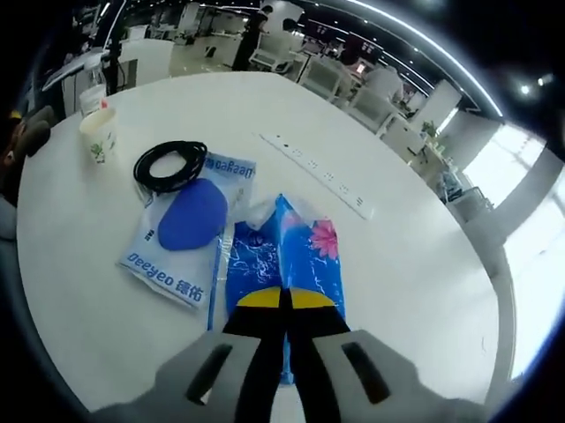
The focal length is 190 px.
Input: camera to point x=139, y=159 distance pls
Say it as you would aloud.
Output: Twenty-one centimetres.
Input: What's the z-distance of the worktop at x=397, y=256 from the camera? Say it as you would aloud.
Output: Thirty-two centimetres.
Input: Which is the far one, the blue tissue pack at x=284, y=256 or the blue-and-white packet at x=190, y=230?
Output: The blue-and-white packet.
Input: Looking at this photo, what's the depth of the white power strip at x=318, y=175? Say it as you would aloud.
Output: Thirty-seven centimetres.
Input: Tell me the distance from the viewpoint to point x=207, y=157. Say it as you would aloud.
Output: Twenty-six centimetres.
